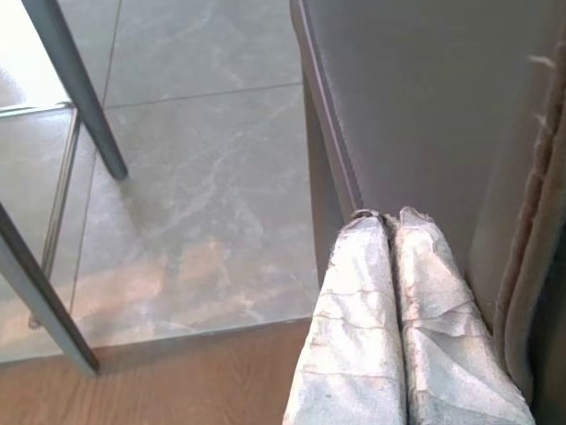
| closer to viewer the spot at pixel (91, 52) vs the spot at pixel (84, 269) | the spot at pixel (84, 269) |
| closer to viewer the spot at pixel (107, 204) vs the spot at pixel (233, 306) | the spot at pixel (233, 306) |
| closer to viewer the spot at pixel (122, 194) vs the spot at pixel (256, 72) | the spot at pixel (122, 194) |
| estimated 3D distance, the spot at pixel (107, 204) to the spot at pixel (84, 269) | 15 centimeters |
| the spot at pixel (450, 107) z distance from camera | 30 centimeters |
